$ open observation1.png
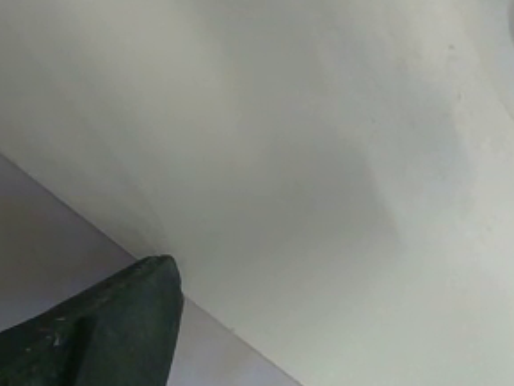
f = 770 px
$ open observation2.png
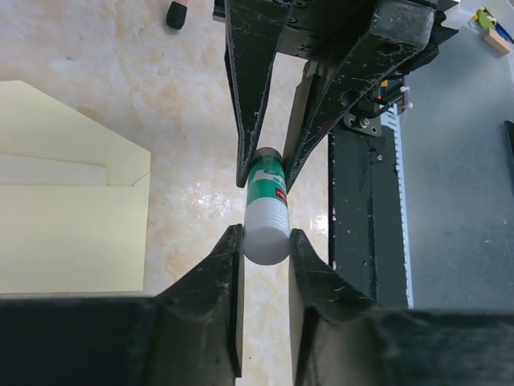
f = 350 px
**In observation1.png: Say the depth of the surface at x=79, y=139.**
That's 14.5 cm.

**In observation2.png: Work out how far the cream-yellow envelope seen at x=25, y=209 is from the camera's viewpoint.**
Somewhere near 27.8 cm.

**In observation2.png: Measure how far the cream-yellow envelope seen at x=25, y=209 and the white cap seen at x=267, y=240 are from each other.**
Approximately 23.6 cm.

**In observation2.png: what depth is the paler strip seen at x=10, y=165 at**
28.1 cm or so.

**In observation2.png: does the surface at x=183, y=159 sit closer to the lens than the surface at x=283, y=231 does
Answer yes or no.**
no

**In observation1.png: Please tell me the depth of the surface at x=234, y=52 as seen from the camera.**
About 15.3 cm from the camera.

